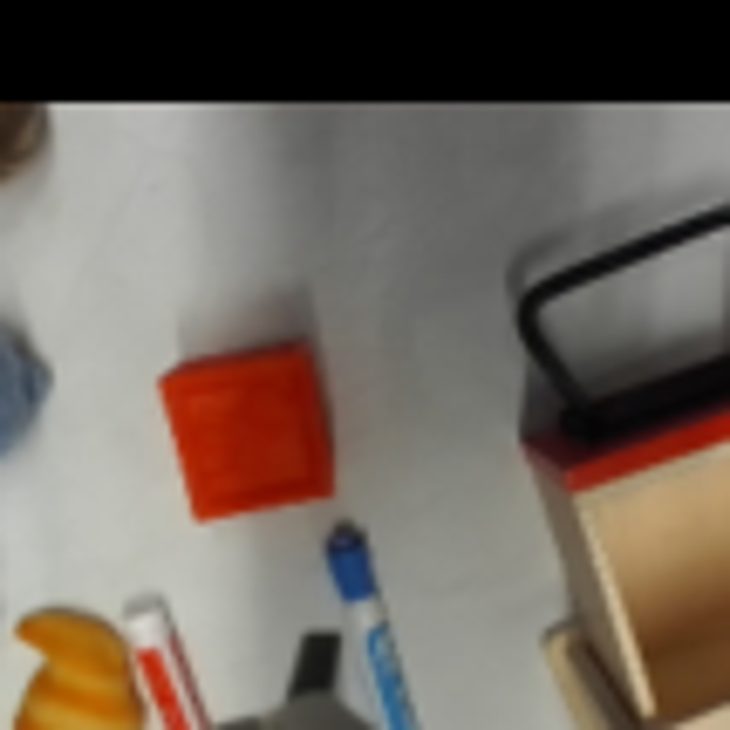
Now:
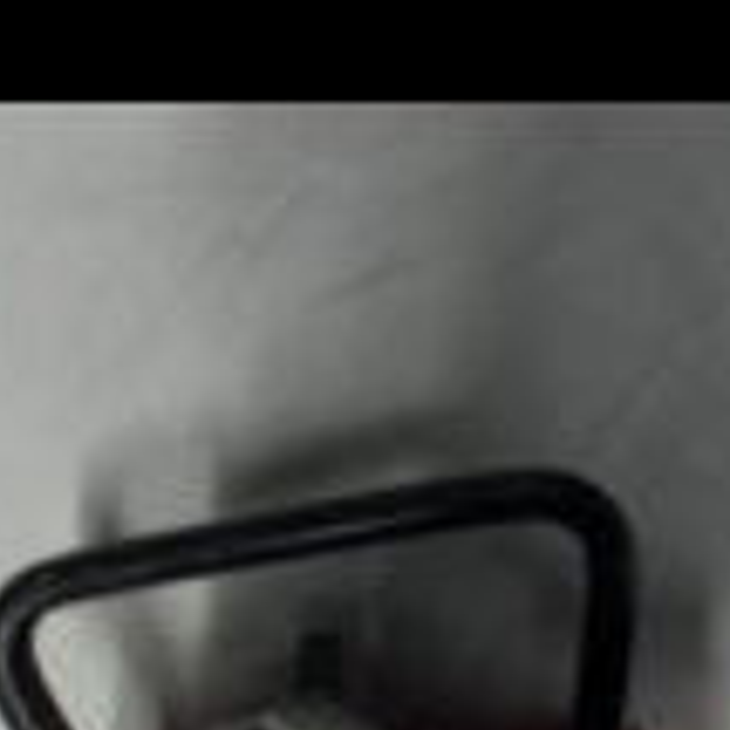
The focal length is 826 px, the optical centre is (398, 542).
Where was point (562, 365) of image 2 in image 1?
[711, 194]
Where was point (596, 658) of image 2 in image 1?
out of view
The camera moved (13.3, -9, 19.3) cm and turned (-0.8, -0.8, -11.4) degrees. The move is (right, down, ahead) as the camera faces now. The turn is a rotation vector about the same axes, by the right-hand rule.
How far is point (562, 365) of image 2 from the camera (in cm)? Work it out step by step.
Match in image 1: (711, 194)
Lens distortion: small
With the camera's turn undone = (711, 194) rotated by (0.8, 0.8, 11.4) degrees = (791, 249)
Parallax in x = 791 - 562 = 229 px
Pixels from centre = 791 - 398 = 393 px
Depth = (focal length * move right - pixels from centre * move ahead) / parallax = (826 * 13.3 - 393 * 19.3) / 229 = (10985.8 - 7584.9) / 229 = 3400.9 / 229 = 14.9 cm
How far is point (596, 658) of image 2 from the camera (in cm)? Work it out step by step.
Match in image 1: out of view, so can't triangulate
Depth ≈ 13.8 cm
